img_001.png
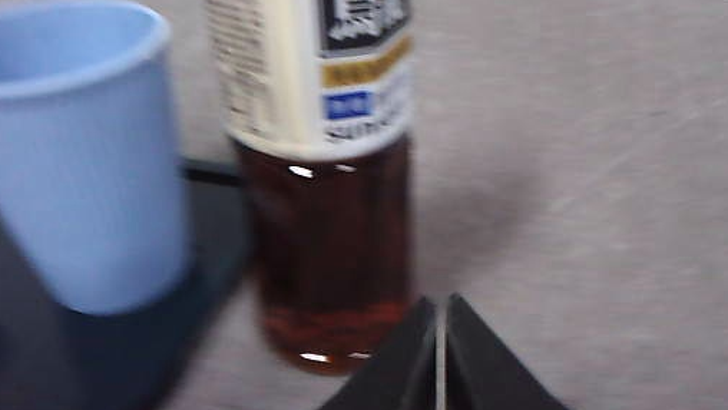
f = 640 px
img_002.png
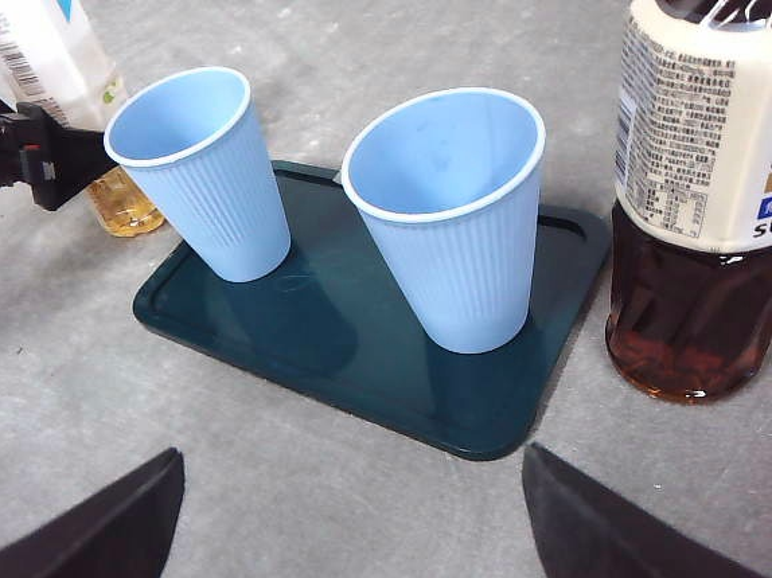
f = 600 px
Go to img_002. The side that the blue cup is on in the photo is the left.
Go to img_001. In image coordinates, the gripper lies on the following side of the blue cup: right.
